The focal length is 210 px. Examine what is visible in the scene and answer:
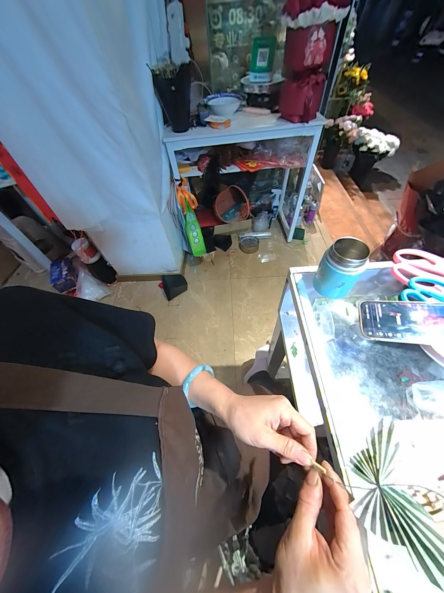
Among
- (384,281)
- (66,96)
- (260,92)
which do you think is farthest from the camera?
(260,92)

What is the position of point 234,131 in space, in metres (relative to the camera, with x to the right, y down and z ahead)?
(0.059, -0.783, 1.009)

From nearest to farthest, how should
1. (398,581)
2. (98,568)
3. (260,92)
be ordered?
(98,568) → (398,581) → (260,92)

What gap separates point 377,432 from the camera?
20.9cm

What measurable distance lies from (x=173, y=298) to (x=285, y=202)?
119.0 cm

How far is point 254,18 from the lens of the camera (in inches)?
46.12

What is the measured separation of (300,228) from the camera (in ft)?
5.43

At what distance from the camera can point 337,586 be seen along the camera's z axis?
17.1 cm

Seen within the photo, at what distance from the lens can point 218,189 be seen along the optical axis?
1620 mm

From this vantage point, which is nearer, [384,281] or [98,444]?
[98,444]

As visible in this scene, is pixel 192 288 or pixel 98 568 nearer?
pixel 98 568

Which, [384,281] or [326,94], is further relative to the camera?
[326,94]

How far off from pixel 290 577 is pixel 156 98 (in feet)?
4.64

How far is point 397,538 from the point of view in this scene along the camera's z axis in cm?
16.5

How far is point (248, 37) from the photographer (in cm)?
123.3

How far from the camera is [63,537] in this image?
162 millimetres

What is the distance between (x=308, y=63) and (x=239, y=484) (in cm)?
136.2

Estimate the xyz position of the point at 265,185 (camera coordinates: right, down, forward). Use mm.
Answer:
(372, -943, 1799)

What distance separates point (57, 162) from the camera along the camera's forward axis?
0.87m

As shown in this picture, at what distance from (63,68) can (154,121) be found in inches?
14.02

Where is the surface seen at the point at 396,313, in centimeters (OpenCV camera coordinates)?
(30.1, 3.0, 36.5)

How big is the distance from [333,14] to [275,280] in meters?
1.09

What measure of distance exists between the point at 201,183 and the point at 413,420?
1.76 meters
